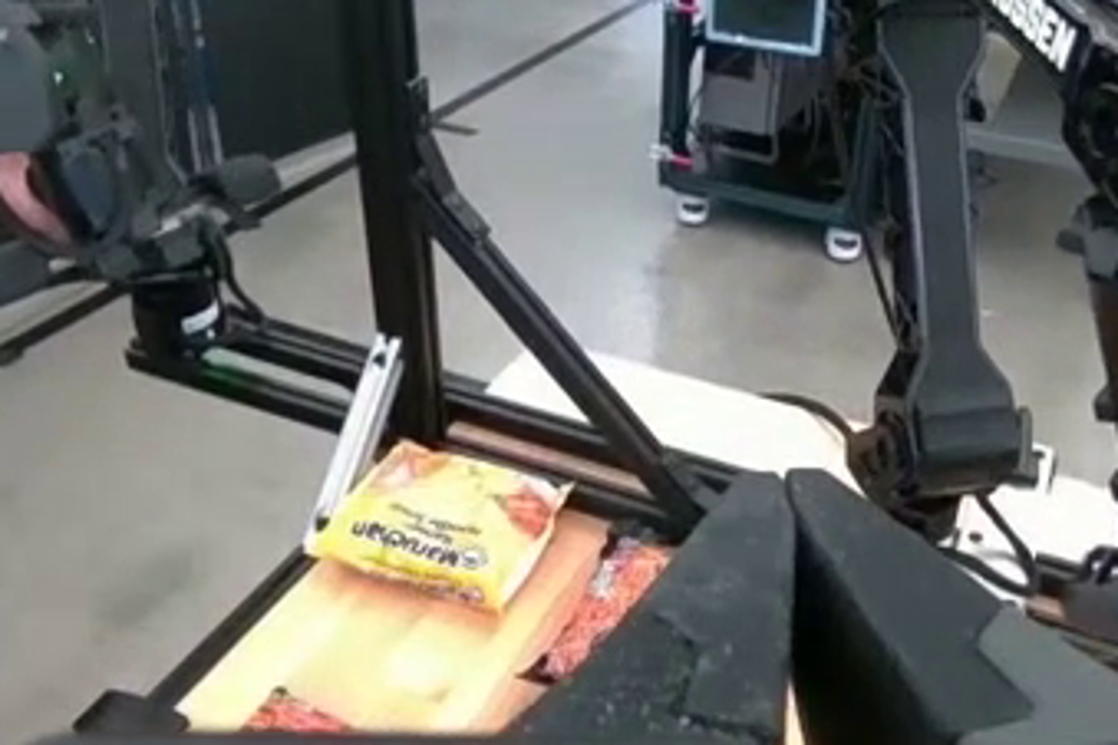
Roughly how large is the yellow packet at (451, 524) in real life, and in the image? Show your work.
Actual size ≈ 13.5 cm
Edge pixels: (350, 493), (539, 551)
Size in the image = √((539 − 350)² + (551 − 493)²) = 198 px
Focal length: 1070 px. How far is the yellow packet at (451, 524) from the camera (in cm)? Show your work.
Distance = focal length × actual size ÷ size in the image = 1070 × 13.5 ÷ 198 = 73.0 cm
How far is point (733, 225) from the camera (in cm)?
297.9
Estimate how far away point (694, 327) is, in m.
2.508
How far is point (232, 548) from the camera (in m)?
1.839
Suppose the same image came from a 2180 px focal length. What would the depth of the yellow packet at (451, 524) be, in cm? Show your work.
Distance = focal length × actual size ÷ size in the image = 2180 × 13.5 ÷ 198 = 148.6 cm
